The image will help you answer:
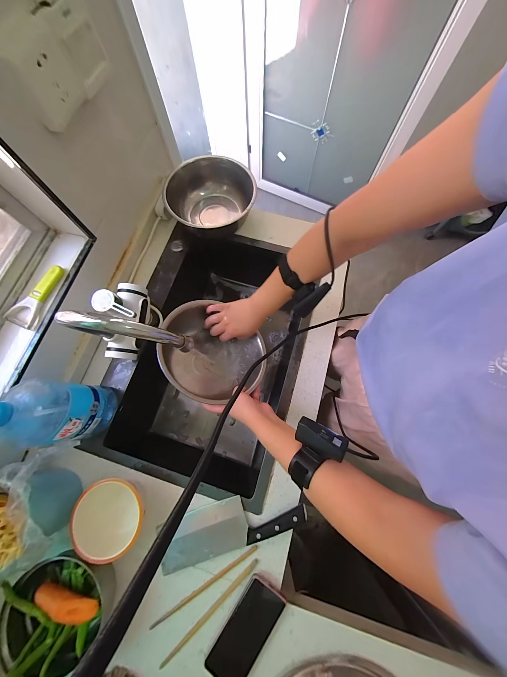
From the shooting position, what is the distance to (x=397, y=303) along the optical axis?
0.28m

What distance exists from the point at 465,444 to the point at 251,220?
67.8cm

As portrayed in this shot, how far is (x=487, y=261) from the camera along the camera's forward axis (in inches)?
7.27

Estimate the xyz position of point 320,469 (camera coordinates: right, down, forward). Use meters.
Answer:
(0.091, 0.178, 0.322)

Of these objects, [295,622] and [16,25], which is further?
[295,622]

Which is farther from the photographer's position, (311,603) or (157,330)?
(311,603)

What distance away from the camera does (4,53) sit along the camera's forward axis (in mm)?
302

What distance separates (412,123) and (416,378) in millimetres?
1330

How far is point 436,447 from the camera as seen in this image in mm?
221

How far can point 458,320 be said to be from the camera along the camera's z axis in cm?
21.2

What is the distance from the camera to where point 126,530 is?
1.595 feet

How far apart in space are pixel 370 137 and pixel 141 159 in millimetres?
1205

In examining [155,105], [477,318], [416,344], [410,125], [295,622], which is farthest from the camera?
[410,125]

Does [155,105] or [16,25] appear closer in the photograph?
[16,25]

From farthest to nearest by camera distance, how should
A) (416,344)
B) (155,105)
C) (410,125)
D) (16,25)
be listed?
1. (410,125)
2. (155,105)
3. (16,25)
4. (416,344)

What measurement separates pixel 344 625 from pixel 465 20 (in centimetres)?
159.9

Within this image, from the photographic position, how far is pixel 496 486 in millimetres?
172

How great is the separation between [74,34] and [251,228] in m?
0.44

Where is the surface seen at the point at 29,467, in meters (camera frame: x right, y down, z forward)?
(-0.386, 0.223, 0.407)

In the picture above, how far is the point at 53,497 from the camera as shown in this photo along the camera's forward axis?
468mm

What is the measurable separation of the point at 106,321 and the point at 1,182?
362 mm

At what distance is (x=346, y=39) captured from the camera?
859 millimetres

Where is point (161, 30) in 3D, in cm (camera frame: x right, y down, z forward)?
(-41.5, -139.4, 107.2)
